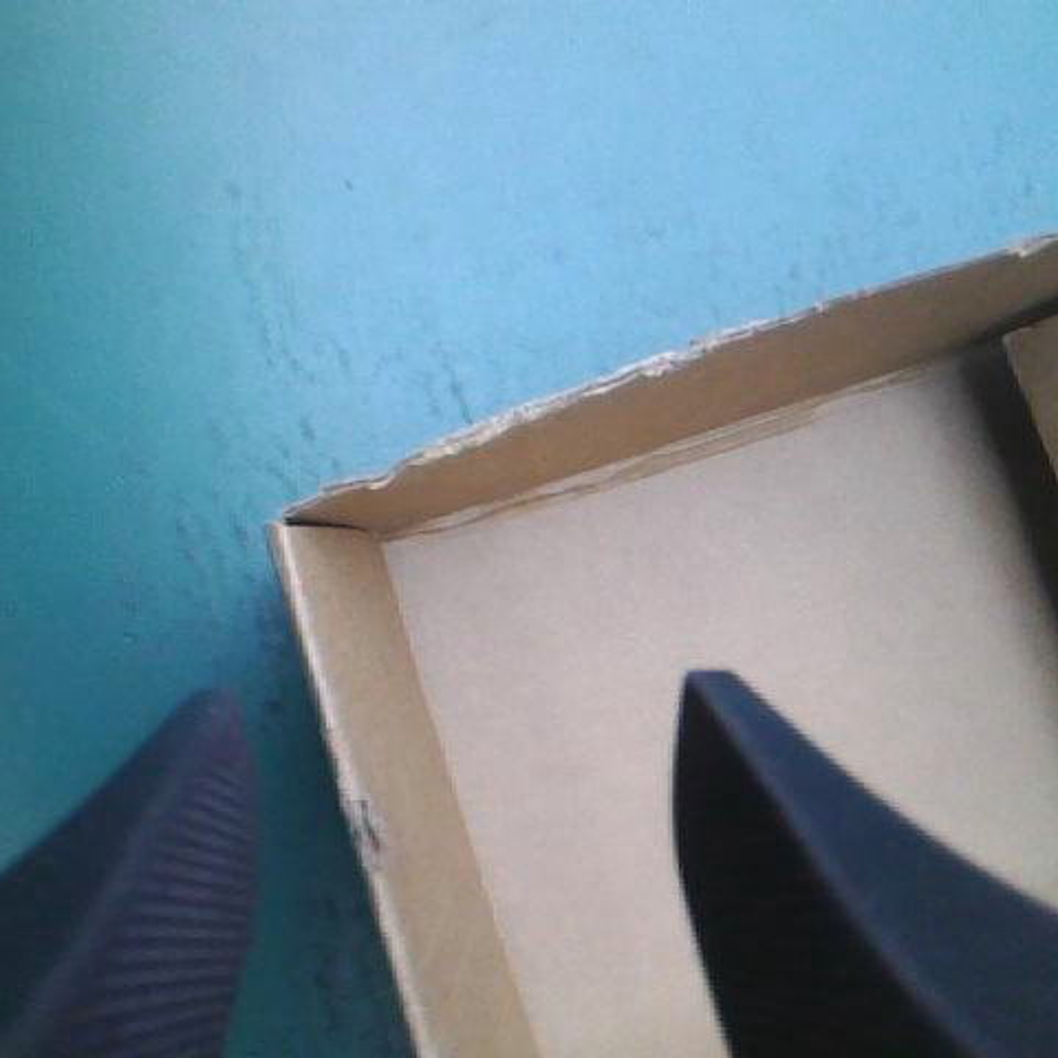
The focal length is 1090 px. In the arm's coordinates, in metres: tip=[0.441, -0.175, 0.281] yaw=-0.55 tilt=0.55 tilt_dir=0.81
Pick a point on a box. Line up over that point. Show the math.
Box: at (827, 501)
Where the gripper would land: (379, 708)
Gap right in the picture ≈ 0.143 m
Gap up in the picture ≈ 0.058 m
Picture right, in the arm's axes = (cos(yaw), sin(yaw)) = (cos(-0.55), sin(-0.55)) = (0.853, -0.523)
Picture up, in the arm's axes = (-sin(yaw), cos(yaw)) = (0.523, 0.853)
Move = gap right × picture right + gap up × picture up = 0.143 × (0.853, -0.523) + 0.058 × (0.523, 0.853) = (0.152, -0.025) m
Goal = tip + move = (0.441, -0.175) + (0.152, -0.025) = (0.593, -0.200) m
Distance to move = √(0.152² + (-0.025)²) = 0.154 m
Already lined up (within 0.02 m)? 0.154 ≥ 0.02, so no
